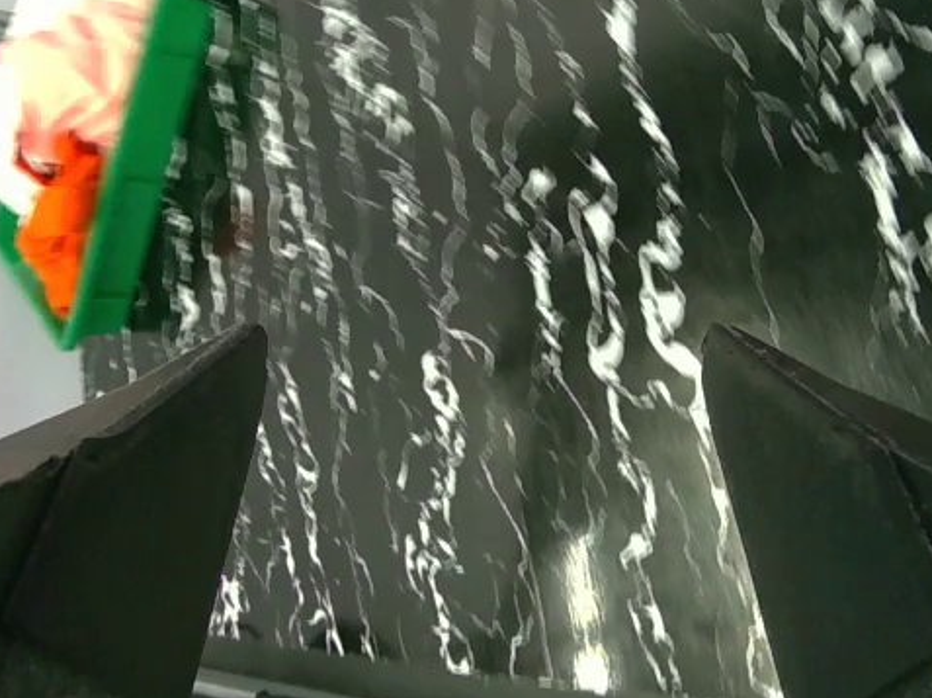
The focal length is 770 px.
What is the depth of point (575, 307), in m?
0.436
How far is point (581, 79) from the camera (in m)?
0.436
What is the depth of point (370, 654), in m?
0.541
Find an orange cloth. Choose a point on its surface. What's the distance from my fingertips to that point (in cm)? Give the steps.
Where the fingertips would meet: at (481, 344), depth ≈ 14.9 cm
Orange cloth: at (55, 231), depth ≈ 72.3 cm
Forward = object depth − fingertip depth = 72.3 − 14.9 = 57.4 cm
Right of the fingertips ≈ -41.2 cm
Down from the fingertips ≈ -3.2 cm
Total distance = √(forward² + right² + down²) = √(57.4² + (-41.2)² + (-3.2)²) = 70.7 cm
